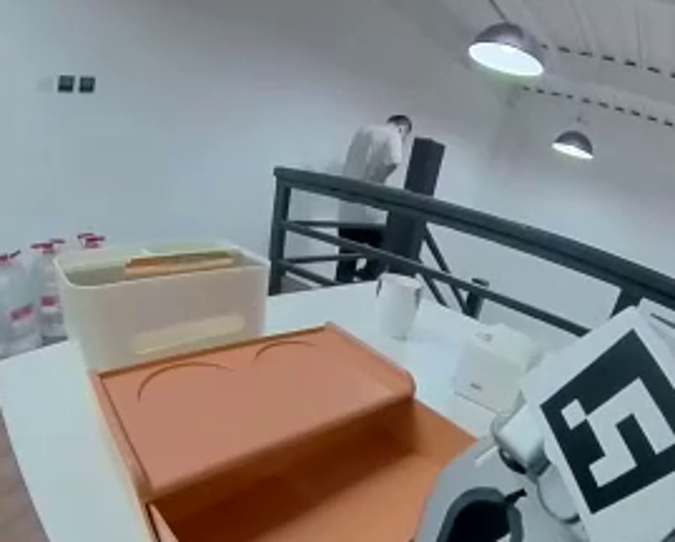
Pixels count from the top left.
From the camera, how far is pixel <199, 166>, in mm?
2719 mm

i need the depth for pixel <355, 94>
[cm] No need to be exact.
332 cm

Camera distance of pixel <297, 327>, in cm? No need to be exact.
63 cm

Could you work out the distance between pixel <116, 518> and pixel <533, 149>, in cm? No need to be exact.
495 cm

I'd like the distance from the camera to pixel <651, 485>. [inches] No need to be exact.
3 in

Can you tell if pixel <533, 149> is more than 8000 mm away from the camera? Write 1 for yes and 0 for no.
0

